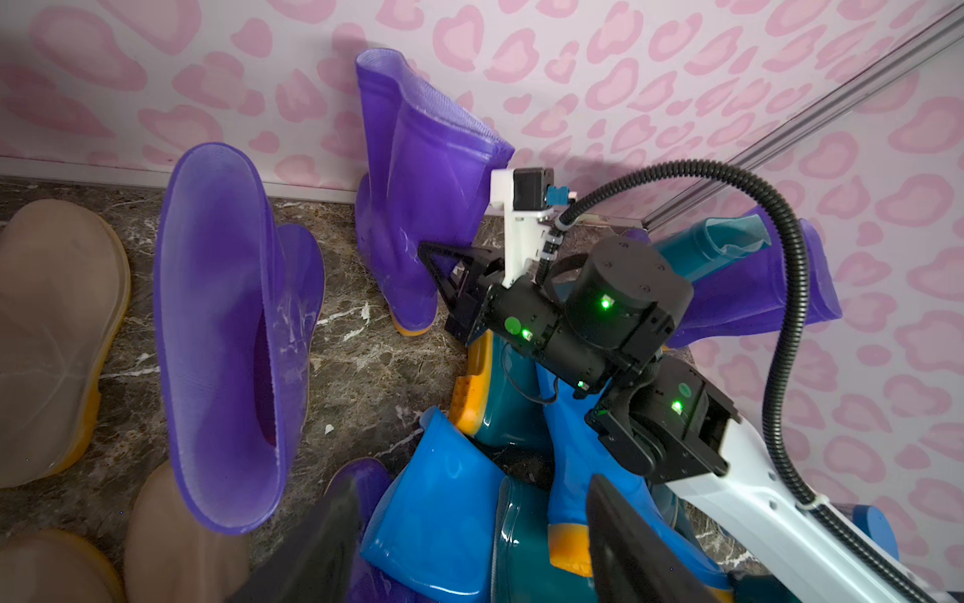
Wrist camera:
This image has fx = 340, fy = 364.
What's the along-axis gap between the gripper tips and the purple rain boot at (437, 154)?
It's 0.239 m.
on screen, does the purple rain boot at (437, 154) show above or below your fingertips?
In the image, the purple rain boot at (437, 154) is above the fingertips.
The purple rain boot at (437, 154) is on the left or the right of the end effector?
For the purple rain boot at (437, 154), it's left.
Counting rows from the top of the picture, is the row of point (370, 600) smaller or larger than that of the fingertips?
The row number is larger for point (370, 600).
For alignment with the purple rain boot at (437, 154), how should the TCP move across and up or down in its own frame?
Move 0.028 m left and 0.063 m up.
